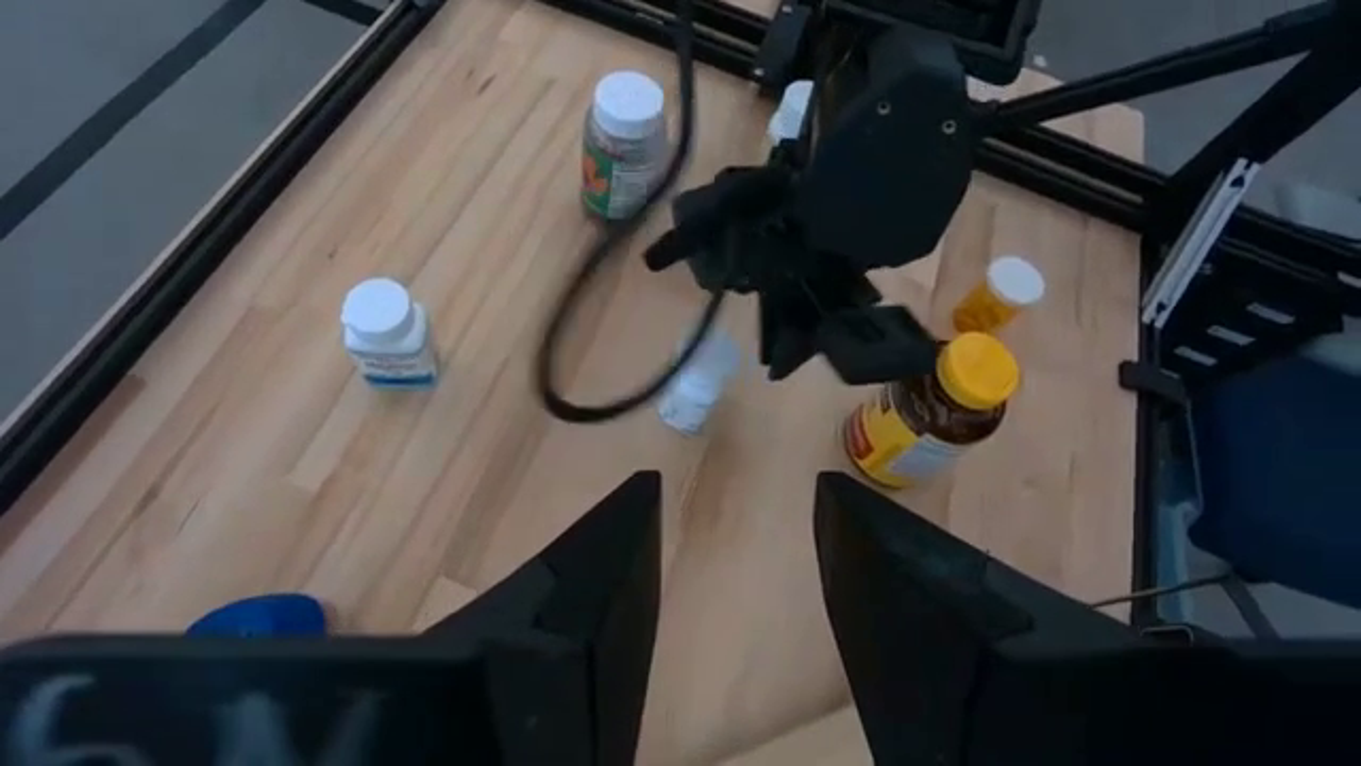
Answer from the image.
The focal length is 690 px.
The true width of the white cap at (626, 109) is 4.8 centimetres.
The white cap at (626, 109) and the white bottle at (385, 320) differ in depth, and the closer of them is the white bottle.
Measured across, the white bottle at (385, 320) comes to 5.1 centimetres.
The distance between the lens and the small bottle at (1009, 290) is 53.6 centimetres.
